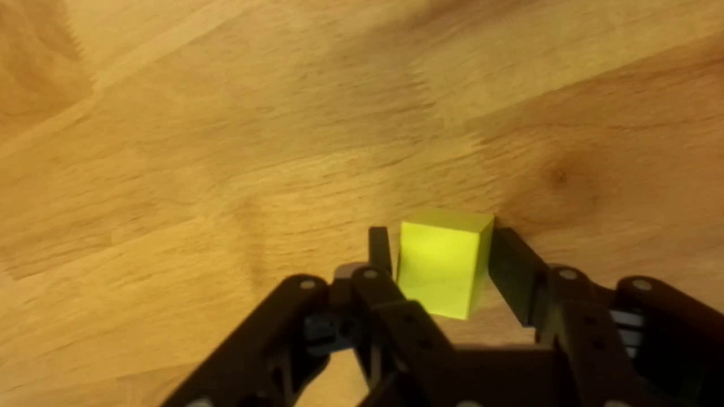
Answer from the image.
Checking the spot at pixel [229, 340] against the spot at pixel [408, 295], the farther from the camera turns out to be the spot at pixel [408, 295].
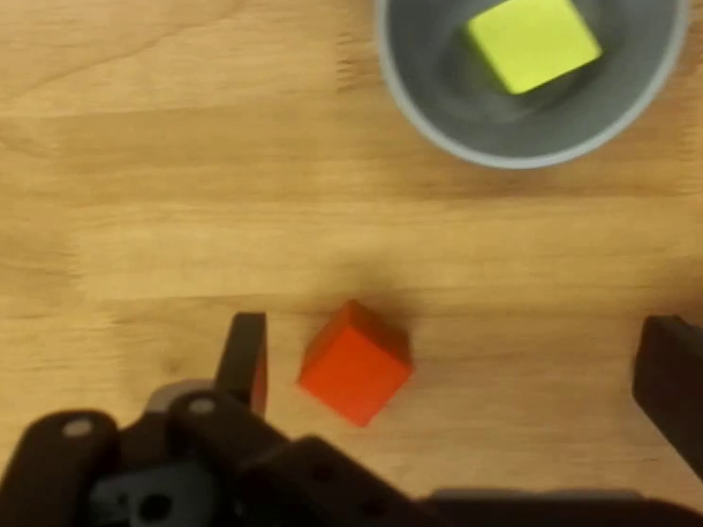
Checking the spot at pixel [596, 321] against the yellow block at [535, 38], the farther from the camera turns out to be the spot at pixel [596, 321].
